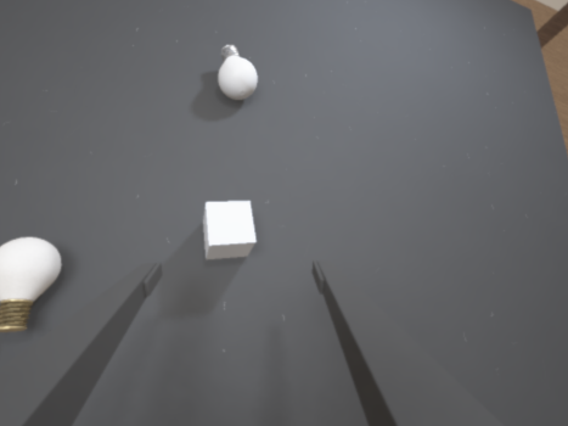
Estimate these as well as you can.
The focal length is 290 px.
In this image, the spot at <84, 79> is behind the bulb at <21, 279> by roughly 9.5 cm.
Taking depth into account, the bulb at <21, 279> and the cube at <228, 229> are 11.0 cm apart.
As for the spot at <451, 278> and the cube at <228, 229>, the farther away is the spot at <451, 278>.
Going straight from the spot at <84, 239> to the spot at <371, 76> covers 35.1 cm.
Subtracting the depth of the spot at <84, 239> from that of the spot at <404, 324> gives 4.4 cm.
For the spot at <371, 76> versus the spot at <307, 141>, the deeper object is the spot at <371, 76>.
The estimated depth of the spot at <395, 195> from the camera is 28.2 cm.
